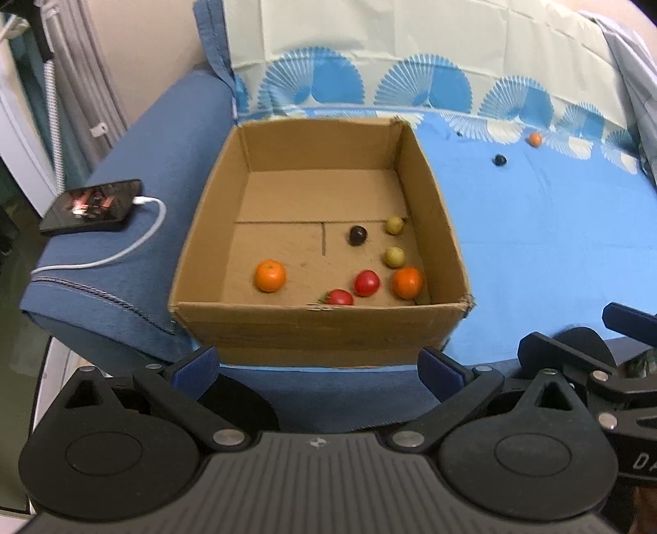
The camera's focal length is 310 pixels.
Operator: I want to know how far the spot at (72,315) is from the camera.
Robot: Somewhere near 0.226 m.
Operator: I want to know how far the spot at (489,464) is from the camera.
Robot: Somewhere near 0.046 m.
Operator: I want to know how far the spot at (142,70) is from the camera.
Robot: Somewhere near 0.701 m.
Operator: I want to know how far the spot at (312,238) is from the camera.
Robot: Somewhere near 0.429 m.
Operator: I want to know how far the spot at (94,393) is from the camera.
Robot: Somewhere near 0.071 m.
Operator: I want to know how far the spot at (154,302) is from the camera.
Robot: Somewhere near 0.300 m.
